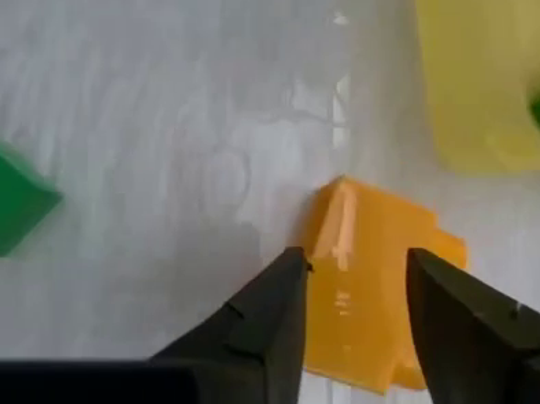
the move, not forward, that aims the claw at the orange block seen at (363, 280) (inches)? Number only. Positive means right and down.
+0.3, +0.6

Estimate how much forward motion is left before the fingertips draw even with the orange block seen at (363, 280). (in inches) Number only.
0.9

